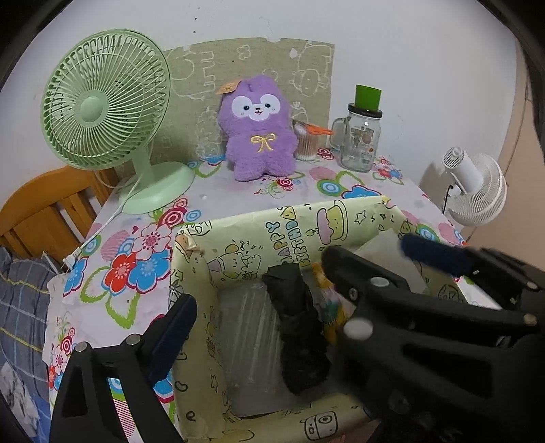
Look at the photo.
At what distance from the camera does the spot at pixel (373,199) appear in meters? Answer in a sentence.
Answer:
The estimated depth of the spot at pixel (373,199) from the camera is 0.180m.
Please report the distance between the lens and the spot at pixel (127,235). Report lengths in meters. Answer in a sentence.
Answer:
The spot at pixel (127,235) appears at a camera distance of 0.286m.
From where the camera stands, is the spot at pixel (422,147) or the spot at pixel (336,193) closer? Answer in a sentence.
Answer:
For the spot at pixel (422,147) versus the spot at pixel (336,193), closer to the camera is the spot at pixel (336,193).
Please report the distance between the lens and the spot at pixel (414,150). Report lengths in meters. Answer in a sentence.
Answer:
The camera is separated from the spot at pixel (414,150) by 0.547m.
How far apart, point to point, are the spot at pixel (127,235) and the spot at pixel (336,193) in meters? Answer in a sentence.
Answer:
The 3D distance between the spot at pixel (127,235) and the spot at pixel (336,193) comes to 0.368m.
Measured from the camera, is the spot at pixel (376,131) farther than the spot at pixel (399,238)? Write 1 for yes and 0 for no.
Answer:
1
